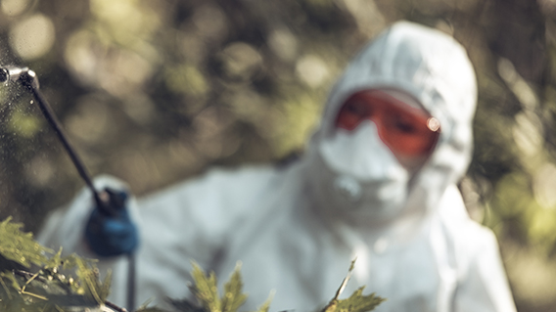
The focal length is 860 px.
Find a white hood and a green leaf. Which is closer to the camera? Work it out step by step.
White hood: pixel (430, 86), depth ≈ 130.5 cm
Green leaf: pixel (6, 237), depth ≈ 86.4 cm
Comparison: 86.4 < 130.5
Closer to the camera: green leaf
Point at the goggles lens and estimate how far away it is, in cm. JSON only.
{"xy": [392, 121], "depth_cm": 131.4}
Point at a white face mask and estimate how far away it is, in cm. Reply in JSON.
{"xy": [361, 175], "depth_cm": 127.0}
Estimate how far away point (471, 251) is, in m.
1.350
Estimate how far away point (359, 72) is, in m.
1.364
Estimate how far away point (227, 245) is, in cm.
146.0
